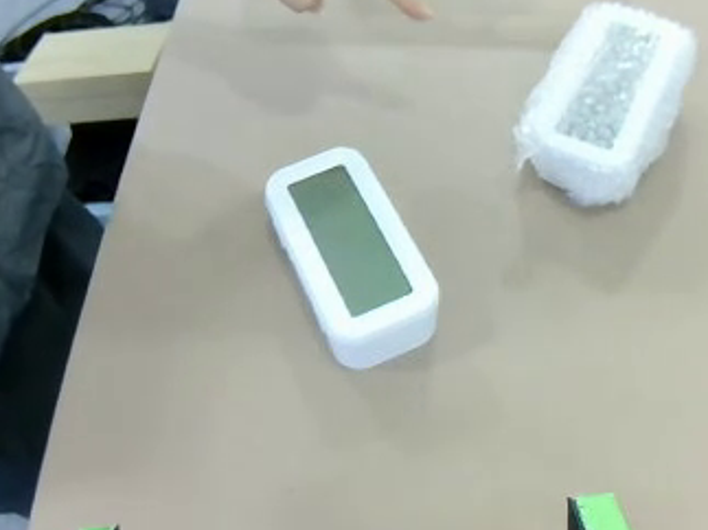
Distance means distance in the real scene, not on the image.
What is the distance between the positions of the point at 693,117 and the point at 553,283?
0.654 feet

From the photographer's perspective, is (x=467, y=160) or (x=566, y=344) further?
(x=467, y=160)

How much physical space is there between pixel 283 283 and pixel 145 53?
126.1 cm

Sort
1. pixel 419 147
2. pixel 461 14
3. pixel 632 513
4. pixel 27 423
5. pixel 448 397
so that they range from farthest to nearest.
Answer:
pixel 27 423, pixel 461 14, pixel 419 147, pixel 448 397, pixel 632 513

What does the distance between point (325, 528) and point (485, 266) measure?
0.201 m

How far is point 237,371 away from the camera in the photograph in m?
0.496

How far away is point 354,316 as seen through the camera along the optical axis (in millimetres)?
457

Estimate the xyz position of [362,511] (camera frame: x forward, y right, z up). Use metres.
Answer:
(0.442, 0.005, -0.141)

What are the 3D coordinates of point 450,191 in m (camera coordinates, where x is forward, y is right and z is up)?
(0.557, 0.068, 0.052)

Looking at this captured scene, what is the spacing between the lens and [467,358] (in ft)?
1.601

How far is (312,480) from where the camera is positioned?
0.454 meters

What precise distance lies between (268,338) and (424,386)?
10.4 centimetres

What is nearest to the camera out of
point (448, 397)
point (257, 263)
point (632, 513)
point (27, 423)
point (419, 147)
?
point (632, 513)

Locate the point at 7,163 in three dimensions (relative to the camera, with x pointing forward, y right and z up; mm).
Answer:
(627, -291, 89)

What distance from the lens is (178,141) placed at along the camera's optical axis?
602 mm

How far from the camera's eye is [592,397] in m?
0.468

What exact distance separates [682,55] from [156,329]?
1.356 feet

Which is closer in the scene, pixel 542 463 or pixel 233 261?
pixel 542 463

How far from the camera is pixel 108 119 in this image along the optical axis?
5.589 feet

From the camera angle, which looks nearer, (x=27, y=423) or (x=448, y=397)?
(x=448, y=397)

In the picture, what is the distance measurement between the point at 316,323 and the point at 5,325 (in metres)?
0.305

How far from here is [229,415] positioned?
47.9 cm

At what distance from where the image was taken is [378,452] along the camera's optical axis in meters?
0.460
